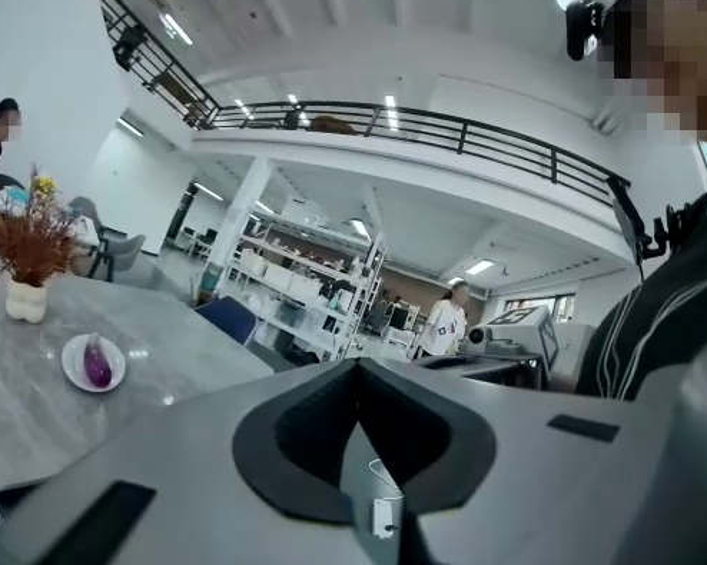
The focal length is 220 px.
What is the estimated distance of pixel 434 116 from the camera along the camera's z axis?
2.389 metres

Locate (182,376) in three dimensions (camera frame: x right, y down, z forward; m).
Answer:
(-0.388, 0.228, 0.409)

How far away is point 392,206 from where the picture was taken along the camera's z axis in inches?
149.96

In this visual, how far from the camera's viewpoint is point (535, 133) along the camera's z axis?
2.011 metres

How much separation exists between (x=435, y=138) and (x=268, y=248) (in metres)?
2.836

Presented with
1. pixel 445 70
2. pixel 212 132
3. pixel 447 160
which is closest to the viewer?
pixel 447 160

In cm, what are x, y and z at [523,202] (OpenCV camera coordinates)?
(192.6, -85.4, 196.5)

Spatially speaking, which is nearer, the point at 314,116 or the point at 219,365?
the point at 219,365

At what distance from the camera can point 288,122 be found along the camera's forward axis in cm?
327.9

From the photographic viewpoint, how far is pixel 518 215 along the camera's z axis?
1983mm

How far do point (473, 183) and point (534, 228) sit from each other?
94.4cm

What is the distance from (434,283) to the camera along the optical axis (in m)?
6.093

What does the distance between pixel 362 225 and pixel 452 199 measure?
2127 millimetres

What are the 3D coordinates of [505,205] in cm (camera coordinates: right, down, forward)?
(171.0, -82.1, 202.0)

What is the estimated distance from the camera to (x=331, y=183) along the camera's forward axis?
3715mm

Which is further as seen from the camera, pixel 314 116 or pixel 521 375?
pixel 314 116

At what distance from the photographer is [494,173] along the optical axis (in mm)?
2008

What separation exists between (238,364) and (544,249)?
14.438 ft

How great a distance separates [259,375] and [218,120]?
579.2 centimetres

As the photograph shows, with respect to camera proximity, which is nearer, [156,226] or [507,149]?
[507,149]

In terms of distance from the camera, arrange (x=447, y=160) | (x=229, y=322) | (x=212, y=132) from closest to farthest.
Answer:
(x=229, y=322) → (x=447, y=160) → (x=212, y=132)

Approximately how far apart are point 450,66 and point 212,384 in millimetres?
4777

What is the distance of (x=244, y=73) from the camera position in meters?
3.805
